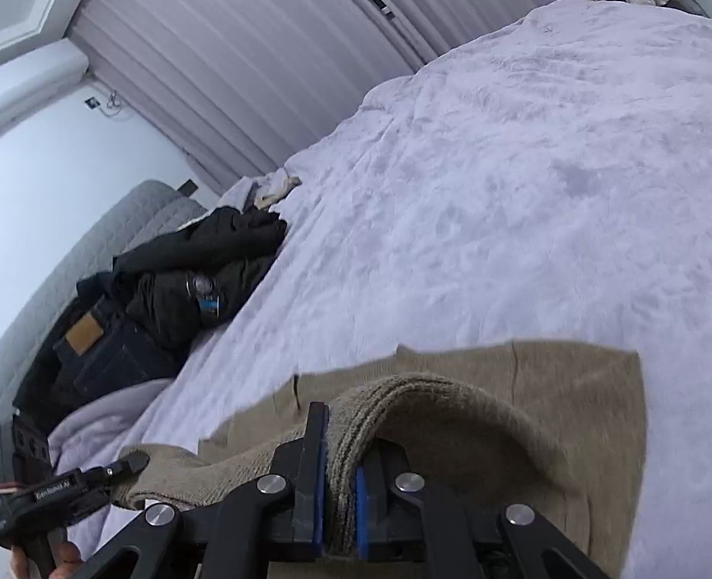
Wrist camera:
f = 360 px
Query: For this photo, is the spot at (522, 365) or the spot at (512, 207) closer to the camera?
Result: The spot at (522, 365)
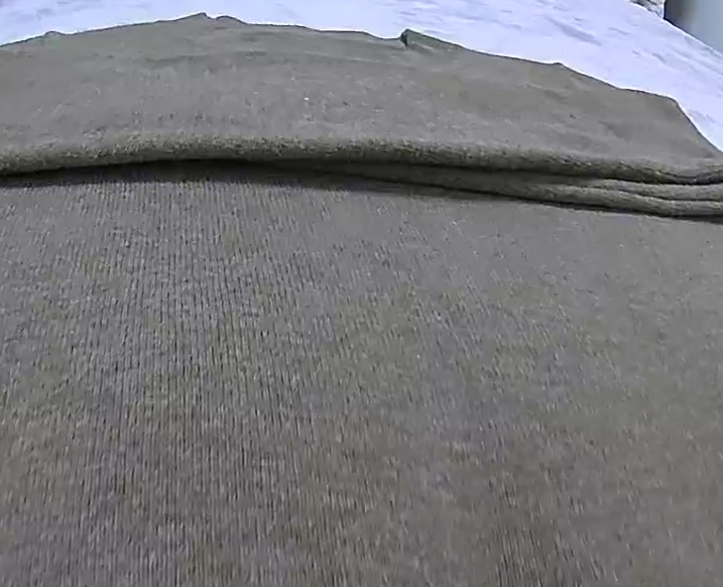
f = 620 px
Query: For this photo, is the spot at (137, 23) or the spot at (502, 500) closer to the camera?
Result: The spot at (502, 500)
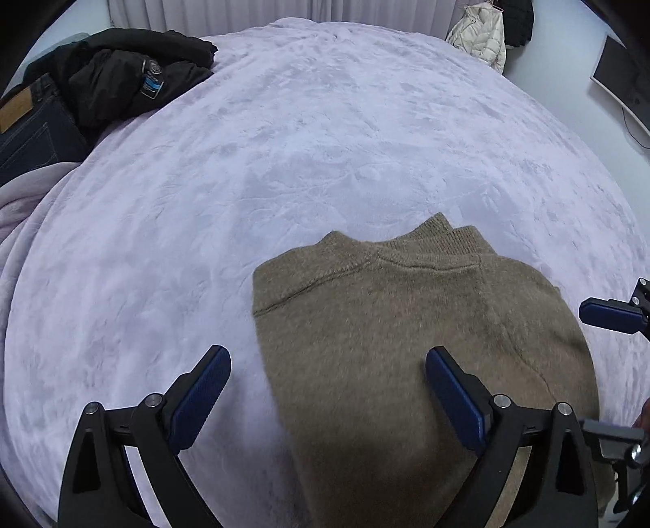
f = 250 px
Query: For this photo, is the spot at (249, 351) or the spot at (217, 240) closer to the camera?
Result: The spot at (249, 351)
